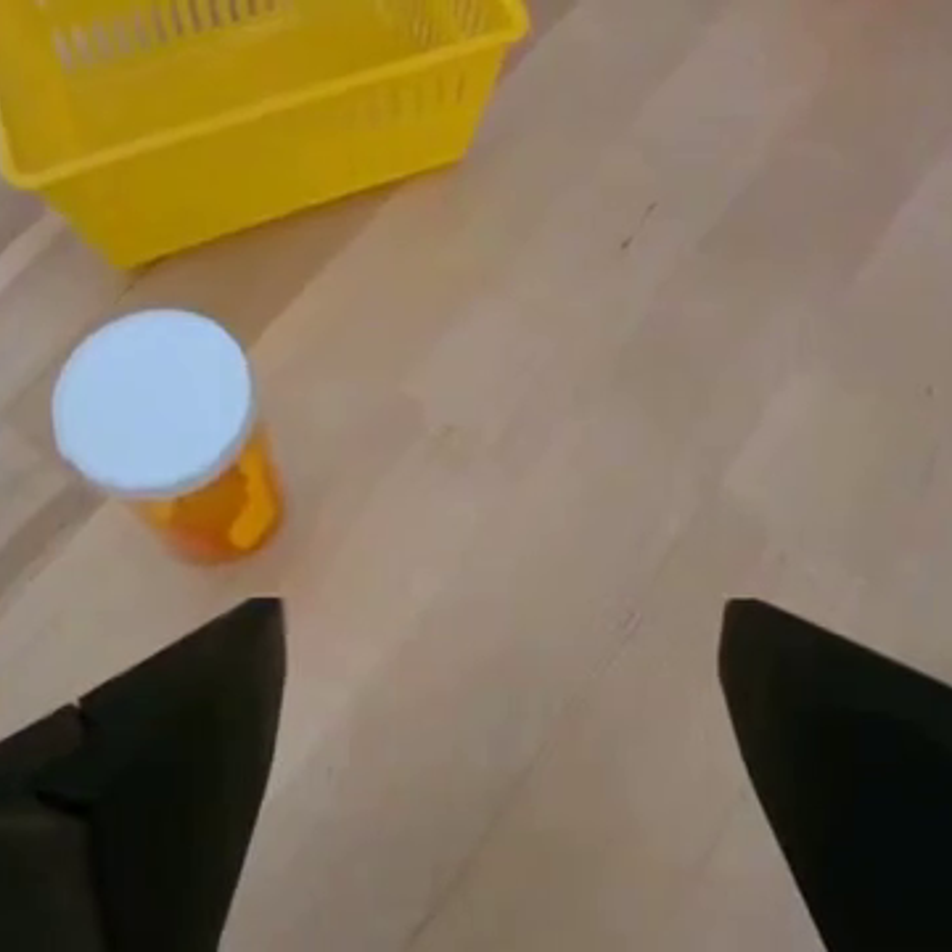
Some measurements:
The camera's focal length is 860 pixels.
Input: Can you tell whether the white cap near <157, 384> is broader than 0.73 inches?
Output: yes
Input: What's the z-distance of the white cap near <157, 384> from the camera in inches?
Output: 7.3
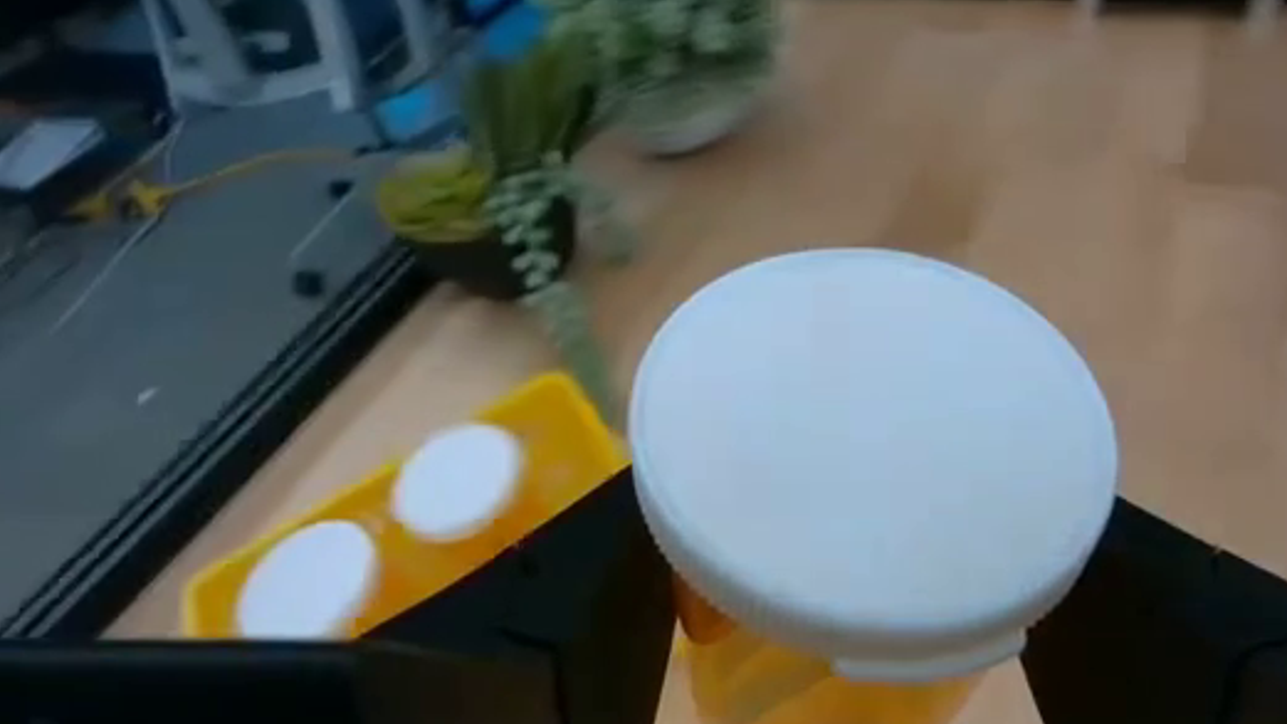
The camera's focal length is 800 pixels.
Input: What's the z-distance of the white cap near <870, 416> from the camera in inches?
Output: 2.9
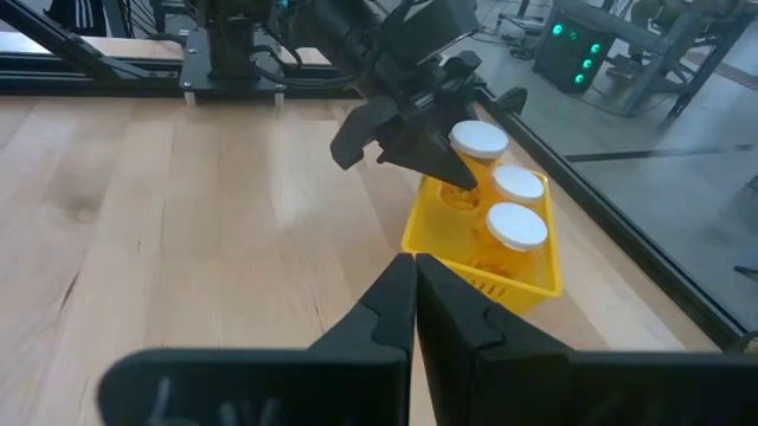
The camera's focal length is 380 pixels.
Input: What's the z-distance of the bottle near <509, 255> from the camera in inches?
Output: 11.0
